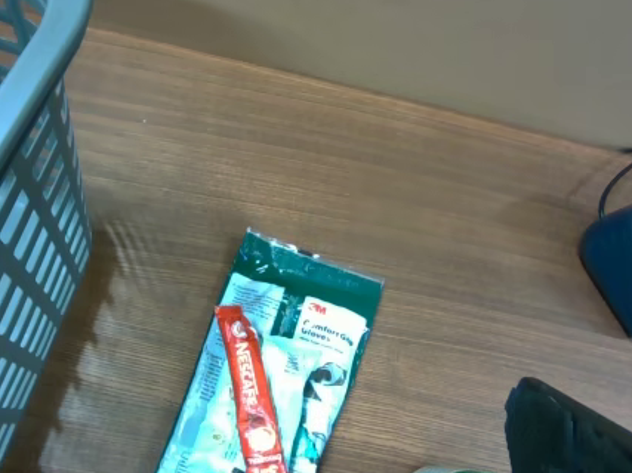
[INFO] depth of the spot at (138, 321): 41 cm.
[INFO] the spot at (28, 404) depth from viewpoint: 36 cm.
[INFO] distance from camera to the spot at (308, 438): 38 cm.
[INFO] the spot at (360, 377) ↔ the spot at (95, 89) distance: 40 cm.
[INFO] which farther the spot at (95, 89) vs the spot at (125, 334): The spot at (95, 89).
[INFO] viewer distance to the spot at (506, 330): 48 cm.
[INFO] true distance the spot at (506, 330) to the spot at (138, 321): 35 cm.
